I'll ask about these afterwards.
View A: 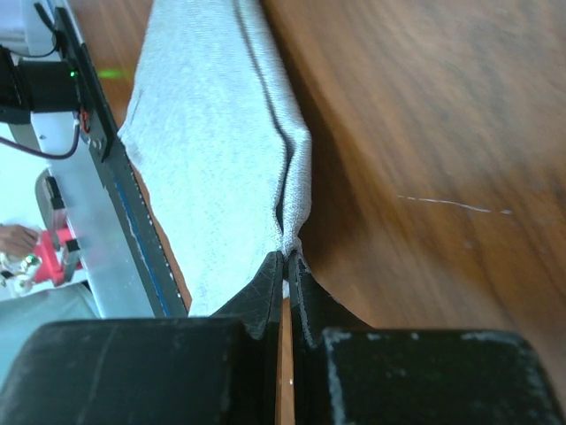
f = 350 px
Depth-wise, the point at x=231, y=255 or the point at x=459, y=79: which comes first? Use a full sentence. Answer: Of the point at x=231, y=255 and the point at x=459, y=79, the lower depth value goes to the point at x=459, y=79.
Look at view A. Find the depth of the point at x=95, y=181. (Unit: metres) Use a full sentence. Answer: Looking through the camera, the point at x=95, y=181 is about 0.549 m away.
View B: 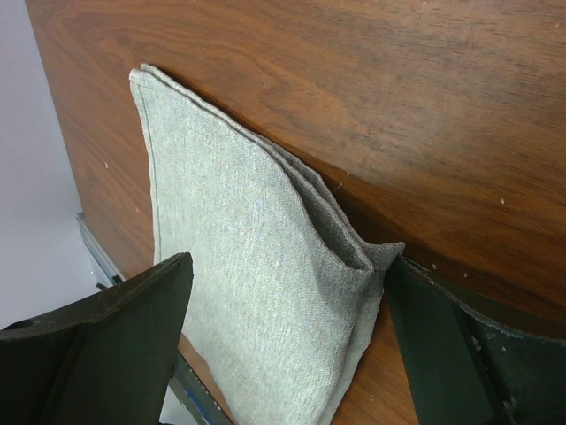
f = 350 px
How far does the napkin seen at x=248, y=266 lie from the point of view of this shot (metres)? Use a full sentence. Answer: The napkin seen at x=248, y=266 lies at roughly 0.238 m from the camera.
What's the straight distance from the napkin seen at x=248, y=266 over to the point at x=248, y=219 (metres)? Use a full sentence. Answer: Taking depth into account, the napkin seen at x=248, y=266 and the point at x=248, y=219 are 0.037 m apart.
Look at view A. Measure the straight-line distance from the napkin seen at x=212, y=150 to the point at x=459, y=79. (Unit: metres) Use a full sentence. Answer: The distance separating the napkin seen at x=212, y=150 and the point at x=459, y=79 is roughly 0.172 m.
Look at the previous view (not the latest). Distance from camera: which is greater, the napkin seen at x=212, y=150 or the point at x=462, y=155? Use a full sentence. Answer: Ranking the napkin seen at x=212, y=150 and the point at x=462, y=155 by depth, the farther comes out as the napkin seen at x=212, y=150.
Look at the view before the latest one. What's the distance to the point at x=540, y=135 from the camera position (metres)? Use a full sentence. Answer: The point at x=540, y=135 appears at a camera distance of 0.111 m.
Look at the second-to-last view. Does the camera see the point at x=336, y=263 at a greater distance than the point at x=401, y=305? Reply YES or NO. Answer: YES
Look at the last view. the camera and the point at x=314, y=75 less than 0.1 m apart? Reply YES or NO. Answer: NO
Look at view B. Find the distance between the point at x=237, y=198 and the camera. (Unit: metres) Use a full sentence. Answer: The point at x=237, y=198 has a depth from the camera of 0.223 m.
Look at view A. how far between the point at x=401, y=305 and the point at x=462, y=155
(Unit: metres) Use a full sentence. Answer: distance from the point at x=401, y=305 to the point at x=462, y=155 is roughly 0.077 m
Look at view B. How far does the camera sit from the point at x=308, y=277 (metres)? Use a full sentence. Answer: The z-distance from the camera to the point at x=308, y=277 is 0.183 m.
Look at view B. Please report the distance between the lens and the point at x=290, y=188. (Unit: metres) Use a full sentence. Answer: The camera is separated from the point at x=290, y=188 by 0.172 m.
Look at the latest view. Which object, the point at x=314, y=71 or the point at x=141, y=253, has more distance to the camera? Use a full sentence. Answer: For the point at x=314, y=71 versus the point at x=141, y=253, the deeper object is the point at x=141, y=253.
